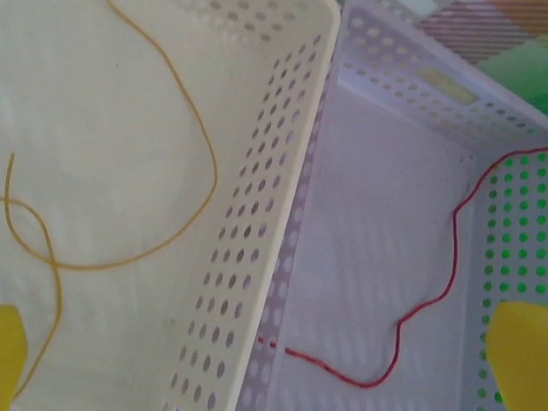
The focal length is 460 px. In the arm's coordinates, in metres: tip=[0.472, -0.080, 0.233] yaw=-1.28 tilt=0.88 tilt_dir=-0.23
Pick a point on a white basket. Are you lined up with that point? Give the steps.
White basket: at (27, 69)
Spot straight below the gripper: (68, 303)
Error right in the image ≈ -0.037 m
Error up in the image ≈ 0.135 m
Image right, in the arm's axes = (cos(yaw), sin(yaw)) = (cos(-1.28), sin(-1.28)) = (0.287, -0.958)
Image up, in the arm's axes = (-sin(yaw), cos(yaw)) = (0.958, 0.287)
Move = error right · image right + error up · image up = -0.037 · (0.287, -0.958) + 0.135 · (0.958, 0.287) = (0.119, 0.074) m
Target = tip + move = (0.472, -0.080) + (0.119, 0.074) = (0.591, -0.006) m
Distance to move = √(0.119² + 0.074²) = 0.140 m
Lined up (within 0.02 m)? 0.140 ≥ 0.02, so no
